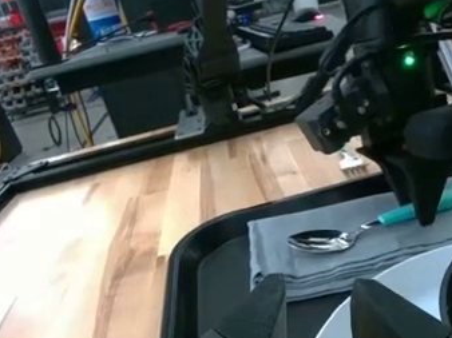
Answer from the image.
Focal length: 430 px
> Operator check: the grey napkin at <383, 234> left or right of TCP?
Right.
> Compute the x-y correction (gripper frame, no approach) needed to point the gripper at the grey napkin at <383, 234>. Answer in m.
0.078 meters to the right and 0.085 meters down.
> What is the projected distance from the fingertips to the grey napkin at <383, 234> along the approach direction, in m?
0.248 meters.
